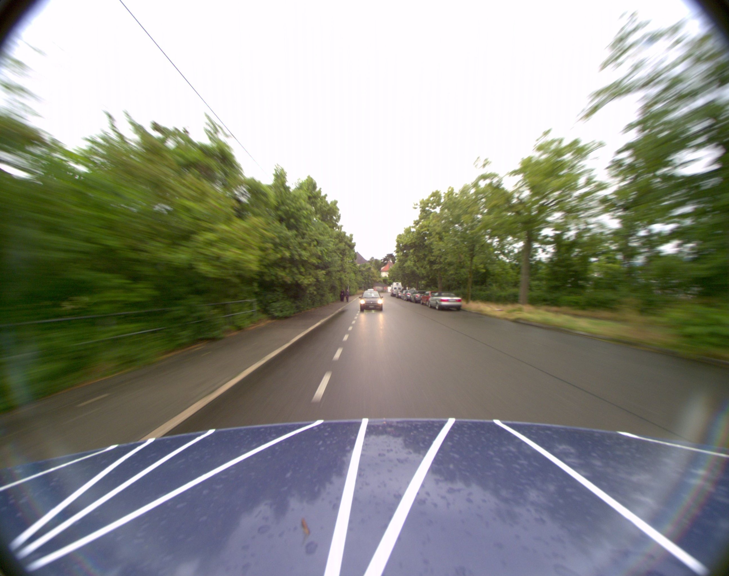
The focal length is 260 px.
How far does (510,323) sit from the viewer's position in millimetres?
12281

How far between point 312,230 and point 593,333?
1247 cm

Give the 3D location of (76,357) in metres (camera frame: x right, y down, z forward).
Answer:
(-4.77, 1.10, 4.22)

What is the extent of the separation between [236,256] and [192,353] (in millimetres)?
3017

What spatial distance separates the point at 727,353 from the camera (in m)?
5.05

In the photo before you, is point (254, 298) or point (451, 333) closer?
point (451, 333)

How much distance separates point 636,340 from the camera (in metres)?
6.97

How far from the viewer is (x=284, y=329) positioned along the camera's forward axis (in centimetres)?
1041

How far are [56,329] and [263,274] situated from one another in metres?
6.83

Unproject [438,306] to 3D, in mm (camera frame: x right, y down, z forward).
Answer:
(5288, 1152, 18532)

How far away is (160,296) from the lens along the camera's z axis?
236 inches

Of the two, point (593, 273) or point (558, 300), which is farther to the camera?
point (593, 273)

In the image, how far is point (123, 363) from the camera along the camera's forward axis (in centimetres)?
480

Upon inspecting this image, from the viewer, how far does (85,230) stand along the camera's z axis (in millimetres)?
4474

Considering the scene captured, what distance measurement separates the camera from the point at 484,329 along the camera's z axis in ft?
33.9

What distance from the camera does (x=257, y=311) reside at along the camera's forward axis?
10.9 m

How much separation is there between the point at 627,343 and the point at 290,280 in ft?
39.2

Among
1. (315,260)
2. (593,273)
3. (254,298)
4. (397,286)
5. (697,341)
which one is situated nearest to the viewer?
(697,341)

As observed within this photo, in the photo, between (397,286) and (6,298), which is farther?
(397,286)

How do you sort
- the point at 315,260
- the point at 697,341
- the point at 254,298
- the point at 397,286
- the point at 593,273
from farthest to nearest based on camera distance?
the point at 397,286 > the point at 593,273 > the point at 315,260 > the point at 254,298 > the point at 697,341

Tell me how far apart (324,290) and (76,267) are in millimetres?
18442

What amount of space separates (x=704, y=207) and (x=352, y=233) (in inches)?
993

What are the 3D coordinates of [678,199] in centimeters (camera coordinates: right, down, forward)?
(796, -233, 651)
